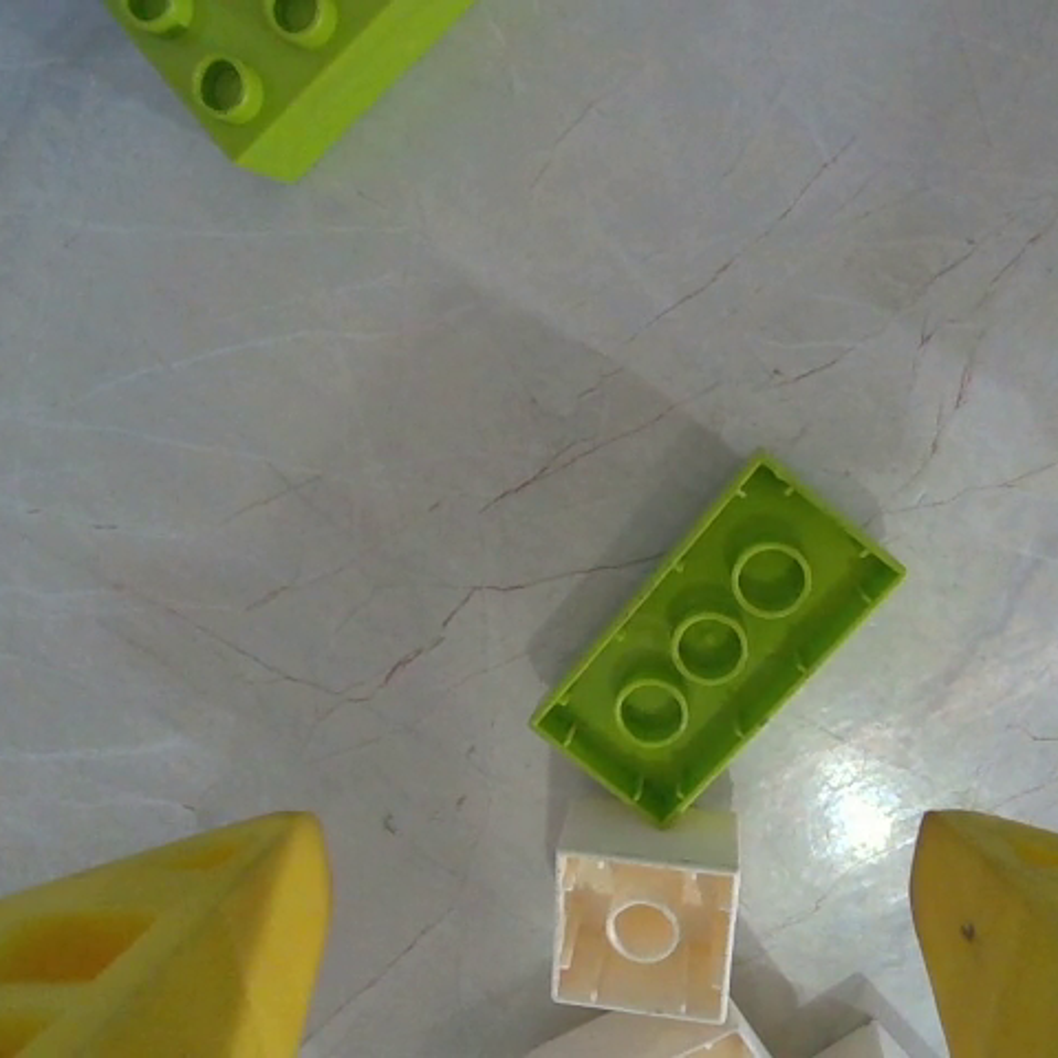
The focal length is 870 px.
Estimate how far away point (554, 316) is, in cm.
15.1
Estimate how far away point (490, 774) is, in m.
0.173
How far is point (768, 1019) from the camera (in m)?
0.178
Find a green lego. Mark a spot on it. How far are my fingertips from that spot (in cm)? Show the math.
Where the fingertips would meet: pixel (618, 859), depth: about 9.3 cm
Green lego: pixel (772, 578), depth: about 14.7 cm
Forward = object depth - fingertip depth = 14.7 - 9.3 = 5.4 cm
Right of the fingertips: about 2.7 cm
Down from the fingertips: about -2.7 cm
Total distance = sqrt(forward^2 + right^2 + down^2) = sqrt(5.4^2 + 2.7^2 + (-2.7)^2) = 6.6 cm
